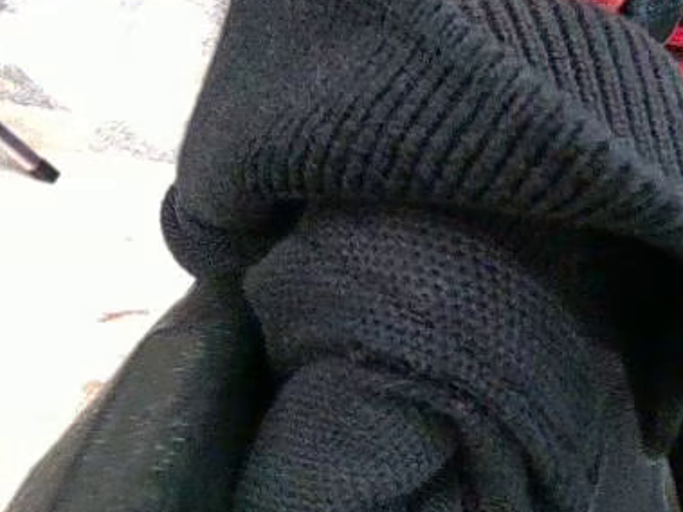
Input: So how far away from us is the black ribbed-knit garment at (440, 301) in this picture?
Output: 5.9 cm, roughly.
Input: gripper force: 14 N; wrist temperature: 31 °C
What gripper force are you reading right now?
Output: 14 N
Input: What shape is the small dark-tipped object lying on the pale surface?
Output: Thin and stick-like
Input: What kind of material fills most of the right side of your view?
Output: Dark knitted fabric
Input: Tell me the distance from the camera to pixel (555, 60).
Output: About 6.0 cm from the camera.
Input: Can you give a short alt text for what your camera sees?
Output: Crumpled dark knitwear on a pale surface
Input: How far is pixel (20, 318) from where the picture was taken?
Output: I'd say 93.6 cm.
Input: Range to pixel (291, 386)?
Output: I'd estimate 6.7 cm.
